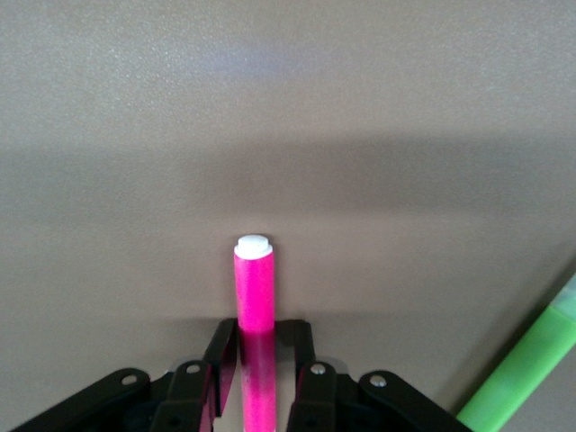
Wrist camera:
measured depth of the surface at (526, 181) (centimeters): 14
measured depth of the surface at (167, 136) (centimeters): 13
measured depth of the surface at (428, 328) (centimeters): 16
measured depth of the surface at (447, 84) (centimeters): 13
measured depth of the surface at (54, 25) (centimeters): 12
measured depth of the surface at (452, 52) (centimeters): 12
